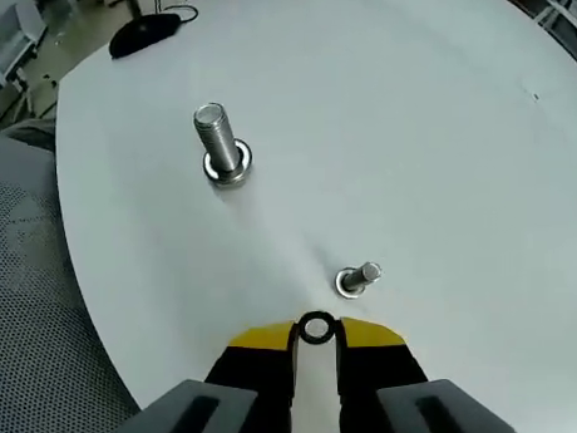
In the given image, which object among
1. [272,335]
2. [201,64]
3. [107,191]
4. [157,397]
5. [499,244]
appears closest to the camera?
[272,335]

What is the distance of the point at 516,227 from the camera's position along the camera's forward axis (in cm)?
17.5

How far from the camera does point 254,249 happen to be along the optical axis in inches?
7.04

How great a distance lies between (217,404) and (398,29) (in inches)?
15.78

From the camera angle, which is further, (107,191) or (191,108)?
(191,108)

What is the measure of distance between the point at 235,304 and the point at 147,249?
0.080 metres

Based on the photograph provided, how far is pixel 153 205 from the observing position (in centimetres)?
19.2

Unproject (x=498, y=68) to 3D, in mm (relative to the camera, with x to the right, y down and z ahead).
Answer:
(307, -216, 251)

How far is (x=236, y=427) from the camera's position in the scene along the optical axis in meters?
0.044

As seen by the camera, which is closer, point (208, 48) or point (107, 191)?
point (107, 191)

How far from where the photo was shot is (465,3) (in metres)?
0.334

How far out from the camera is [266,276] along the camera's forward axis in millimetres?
173

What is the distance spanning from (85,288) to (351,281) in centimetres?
21.1

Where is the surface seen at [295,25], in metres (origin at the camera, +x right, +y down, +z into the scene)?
(0.005, -0.236, 0.267)

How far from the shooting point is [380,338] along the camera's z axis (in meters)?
0.085

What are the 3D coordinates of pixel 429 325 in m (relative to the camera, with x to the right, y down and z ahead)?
(0.097, 0.078, 0.156)

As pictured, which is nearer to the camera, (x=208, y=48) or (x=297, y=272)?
(x=297, y=272)

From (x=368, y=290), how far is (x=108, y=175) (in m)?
0.240

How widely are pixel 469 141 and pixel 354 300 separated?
7.38 inches

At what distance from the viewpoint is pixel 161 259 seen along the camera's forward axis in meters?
0.178

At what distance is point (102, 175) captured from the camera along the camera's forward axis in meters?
0.204

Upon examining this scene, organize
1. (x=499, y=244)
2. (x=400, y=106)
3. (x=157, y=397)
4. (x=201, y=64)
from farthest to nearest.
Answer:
(x=201, y=64) → (x=400, y=106) → (x=499, y=244) → (x=157, y=397)

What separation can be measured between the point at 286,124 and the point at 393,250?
0.430 ft
